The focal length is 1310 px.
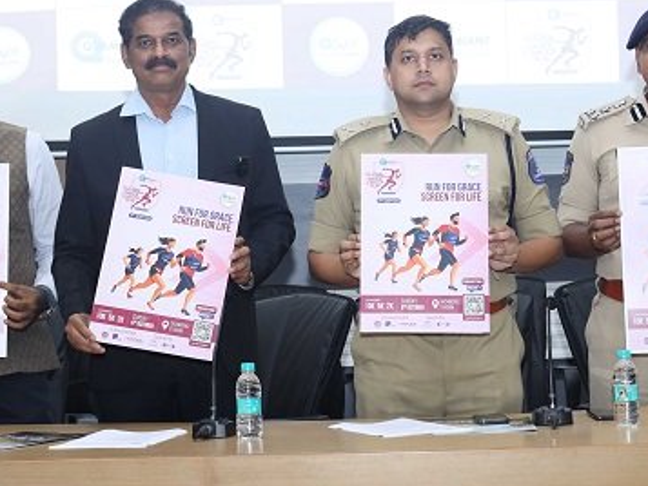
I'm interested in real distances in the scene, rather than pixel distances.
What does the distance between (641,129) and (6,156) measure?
1797 mm

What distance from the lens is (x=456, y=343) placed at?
12.0 ft

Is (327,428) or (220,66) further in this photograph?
(220,66)

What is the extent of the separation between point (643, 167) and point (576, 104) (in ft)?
7.56

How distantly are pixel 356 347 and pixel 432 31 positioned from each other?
0.92 meters

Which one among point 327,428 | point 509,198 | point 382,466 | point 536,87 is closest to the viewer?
point 382,466

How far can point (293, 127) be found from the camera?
5.48m

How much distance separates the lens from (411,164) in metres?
3.27

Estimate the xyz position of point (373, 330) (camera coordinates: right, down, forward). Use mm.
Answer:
(122, 219, 3265)

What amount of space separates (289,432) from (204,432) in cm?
21

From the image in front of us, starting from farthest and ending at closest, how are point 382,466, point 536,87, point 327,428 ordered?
point 536,87
point 327,428
point 382,466

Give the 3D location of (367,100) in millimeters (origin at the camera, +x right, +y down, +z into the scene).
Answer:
(183, -596, 5493)

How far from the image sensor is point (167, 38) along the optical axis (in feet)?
12.1

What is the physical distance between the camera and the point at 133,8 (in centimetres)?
375

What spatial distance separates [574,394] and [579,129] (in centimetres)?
134

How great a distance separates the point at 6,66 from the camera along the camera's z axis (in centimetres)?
554

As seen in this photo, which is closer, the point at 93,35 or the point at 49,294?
the point at 49,294

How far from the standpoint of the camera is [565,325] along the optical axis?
165 inches

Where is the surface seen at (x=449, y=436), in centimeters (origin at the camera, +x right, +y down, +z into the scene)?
(26, 41, 277)

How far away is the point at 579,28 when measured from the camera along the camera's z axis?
542cm

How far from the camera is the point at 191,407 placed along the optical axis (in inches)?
142

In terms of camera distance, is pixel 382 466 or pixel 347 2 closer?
pixel 382 466

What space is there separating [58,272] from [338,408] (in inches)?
44.3
